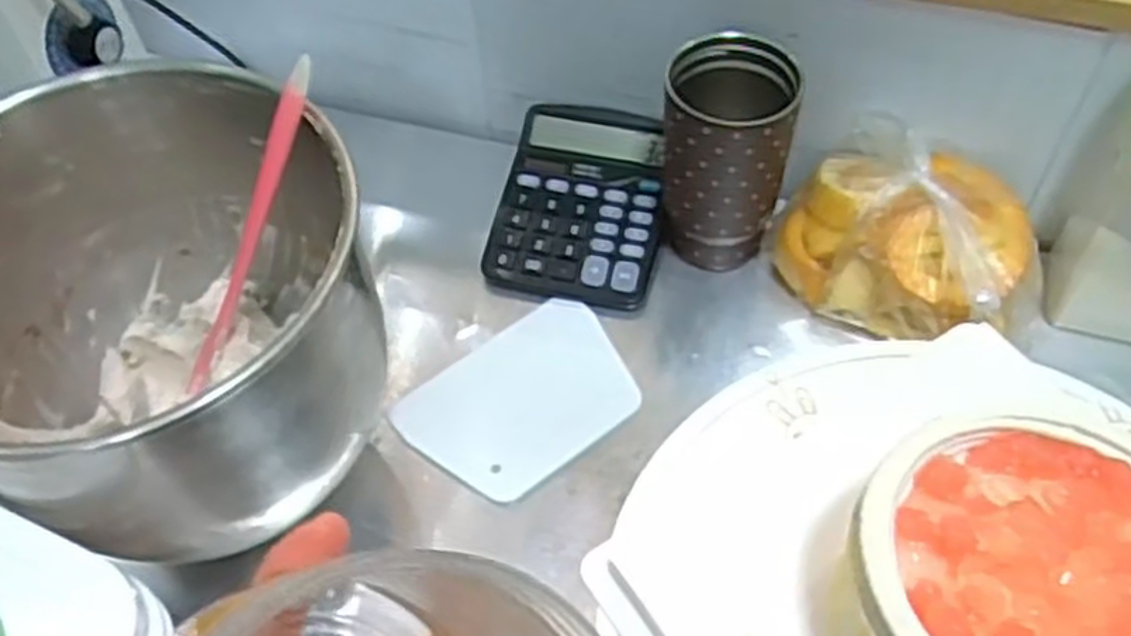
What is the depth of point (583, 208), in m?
0.693
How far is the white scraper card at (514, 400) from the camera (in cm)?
63.9
